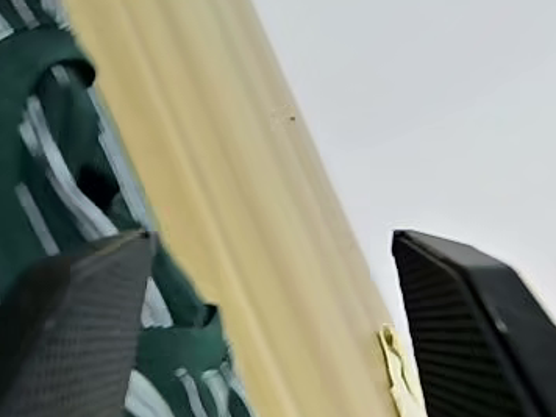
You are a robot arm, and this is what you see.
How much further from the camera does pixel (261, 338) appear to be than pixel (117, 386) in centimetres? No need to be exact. 26 centimeters
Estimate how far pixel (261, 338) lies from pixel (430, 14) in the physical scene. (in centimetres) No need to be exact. 44 centimeters
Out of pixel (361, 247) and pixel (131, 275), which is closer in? Pixel (131, 275)
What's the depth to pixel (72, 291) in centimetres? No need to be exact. 7 centimeters
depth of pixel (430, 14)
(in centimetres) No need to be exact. 58 centimeters
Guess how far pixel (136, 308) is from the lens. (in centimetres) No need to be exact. 9 centimeters
